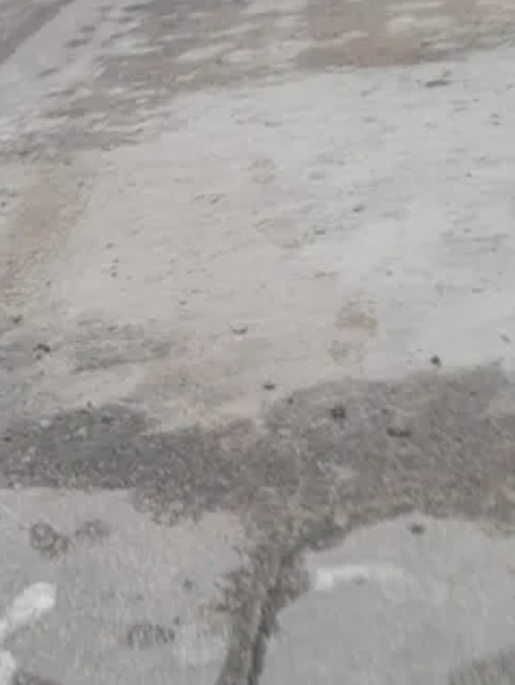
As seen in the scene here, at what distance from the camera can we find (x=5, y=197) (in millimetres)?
6313

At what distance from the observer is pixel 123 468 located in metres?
3.64

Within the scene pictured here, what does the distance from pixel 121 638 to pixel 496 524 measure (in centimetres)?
97

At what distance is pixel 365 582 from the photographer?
3029 mm

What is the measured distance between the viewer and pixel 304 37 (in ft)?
29.7

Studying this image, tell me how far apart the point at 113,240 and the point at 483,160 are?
5.85 feet

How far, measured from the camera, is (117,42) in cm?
995

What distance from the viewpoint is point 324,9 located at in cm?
998

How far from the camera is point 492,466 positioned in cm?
345

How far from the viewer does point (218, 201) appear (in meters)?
5.80

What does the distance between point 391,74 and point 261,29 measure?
2.16 meters

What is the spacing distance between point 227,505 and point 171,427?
0.50 meters

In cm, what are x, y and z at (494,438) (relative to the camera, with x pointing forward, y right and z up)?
(358, 66, -27)

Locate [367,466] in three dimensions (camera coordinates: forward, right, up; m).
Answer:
(3.52, 0.30, -0.34)

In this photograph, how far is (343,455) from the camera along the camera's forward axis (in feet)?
11.8

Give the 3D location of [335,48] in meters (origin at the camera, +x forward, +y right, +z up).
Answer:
(8.60, 0.53, 2.02)
